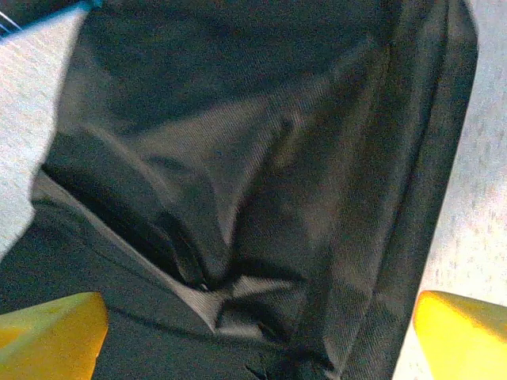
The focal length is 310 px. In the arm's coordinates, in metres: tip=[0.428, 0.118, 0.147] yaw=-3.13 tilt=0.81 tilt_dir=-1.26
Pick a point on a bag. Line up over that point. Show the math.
Bag: at (261, 158)
Where the gripper would land: (304, 300)
Offset right in the image: about -0.011 m
Offset up in the image: about 0.069 m
Image right, in the arm's axes = (cos(yaw), sin(yaw)) = (cos(-3.13), sin(-3.13)) = (-1.000, -0.012)
Image up, in the arm's axes = (-sin(yaw), cos(yaw)) = (0.012, -1.000)
Move = offset right * image right + offset up * image up = -0.011 * (-1.000, -0.012) + 0.069 * (0.012, -1.000) = (0.012, -0.069) m
Target = tip + move = (0.428, 0.118) + (0.012, -0.069) = (0.440, 0.049) m
Length of the move = sqrt(0.012^2 + (-0.069)^2) = 0.070 m
Lined up before moving (within 0.02 m)? 0.070 >= 0.02, so no
